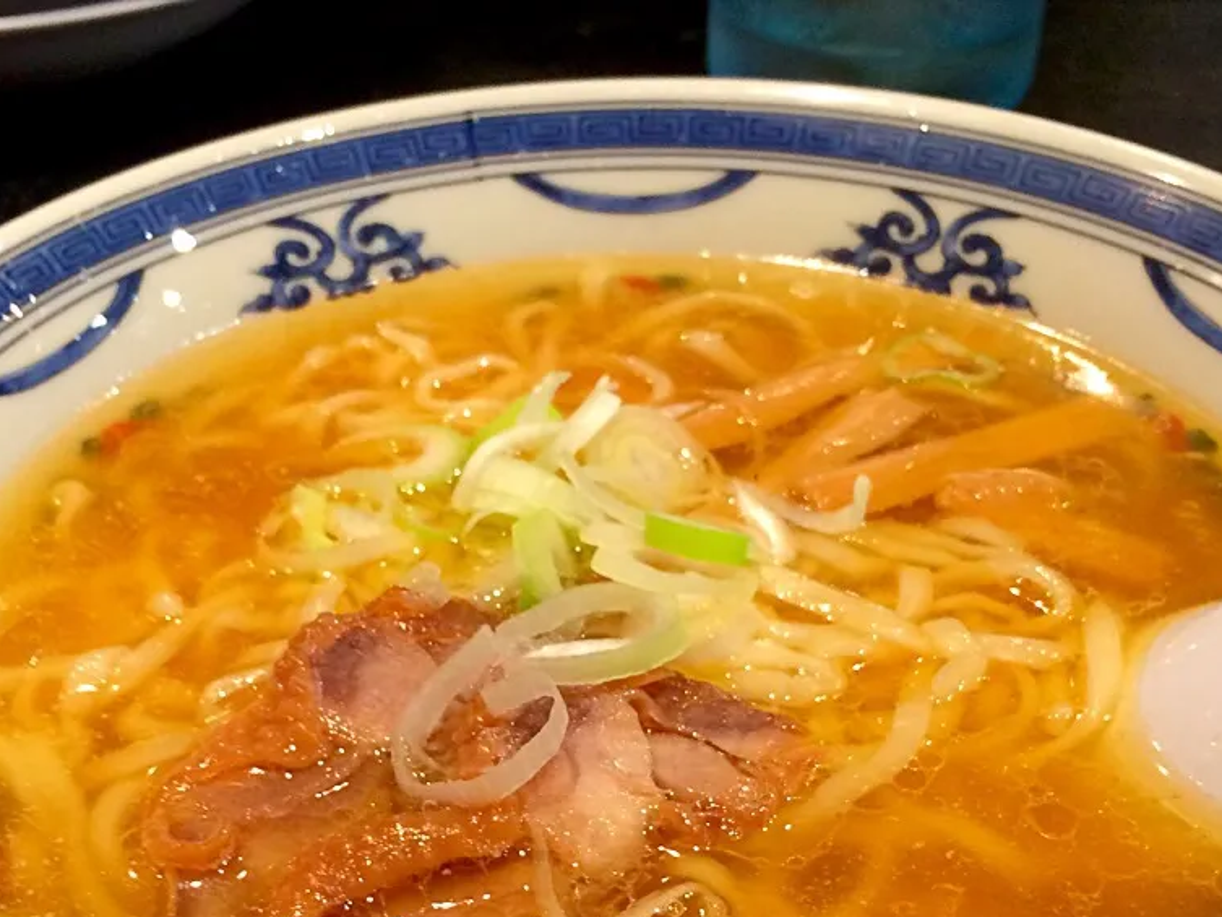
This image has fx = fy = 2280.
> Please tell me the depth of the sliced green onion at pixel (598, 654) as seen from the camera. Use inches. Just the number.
11.3
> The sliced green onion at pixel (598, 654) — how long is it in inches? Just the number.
0.9
